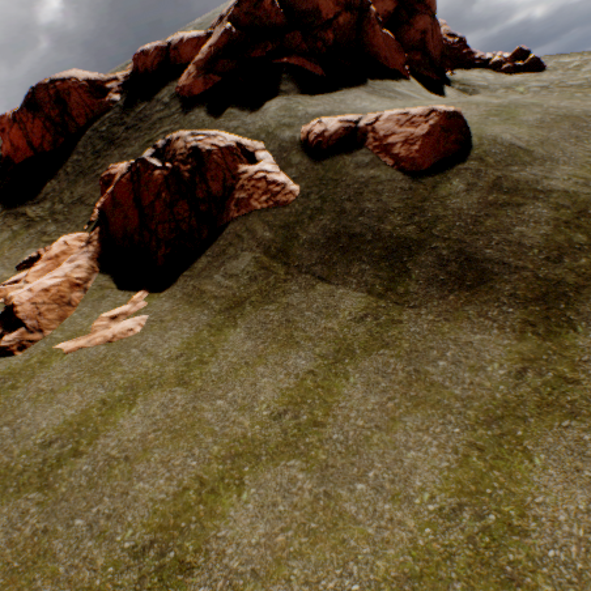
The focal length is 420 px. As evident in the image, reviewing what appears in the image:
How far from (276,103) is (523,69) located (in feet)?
69.3

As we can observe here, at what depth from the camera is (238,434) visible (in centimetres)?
731

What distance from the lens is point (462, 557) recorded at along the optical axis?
17.4 feet

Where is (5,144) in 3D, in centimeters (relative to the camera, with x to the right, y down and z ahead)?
(-1668, -867, 2309)

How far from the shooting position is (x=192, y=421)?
7.67 metres

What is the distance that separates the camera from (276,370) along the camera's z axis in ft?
28.4

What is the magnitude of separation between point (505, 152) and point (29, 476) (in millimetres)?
13512

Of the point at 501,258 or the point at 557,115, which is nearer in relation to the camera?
the point at 501,258

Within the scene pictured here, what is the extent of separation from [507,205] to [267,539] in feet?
30.2

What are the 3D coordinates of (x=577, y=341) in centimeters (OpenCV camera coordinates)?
(507, 85, 795)

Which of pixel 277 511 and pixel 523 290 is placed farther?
pixel 523 290

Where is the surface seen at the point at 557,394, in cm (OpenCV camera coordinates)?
(430, 164, 721)

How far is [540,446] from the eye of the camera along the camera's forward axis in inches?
258

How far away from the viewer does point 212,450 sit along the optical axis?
7.05 metres

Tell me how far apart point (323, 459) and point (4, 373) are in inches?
314

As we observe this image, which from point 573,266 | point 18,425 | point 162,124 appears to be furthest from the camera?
point 162,124

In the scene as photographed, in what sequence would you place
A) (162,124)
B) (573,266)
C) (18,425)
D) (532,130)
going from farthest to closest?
(162,124) → (532,130) → (573,266) → (18,425)

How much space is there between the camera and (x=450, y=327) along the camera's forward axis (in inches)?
345

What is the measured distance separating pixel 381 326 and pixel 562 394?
3.36m

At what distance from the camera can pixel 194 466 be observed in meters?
6.79

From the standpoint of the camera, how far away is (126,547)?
576cm

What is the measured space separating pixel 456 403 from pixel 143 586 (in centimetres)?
555

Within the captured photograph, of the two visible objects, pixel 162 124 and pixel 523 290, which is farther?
pixel 162 124
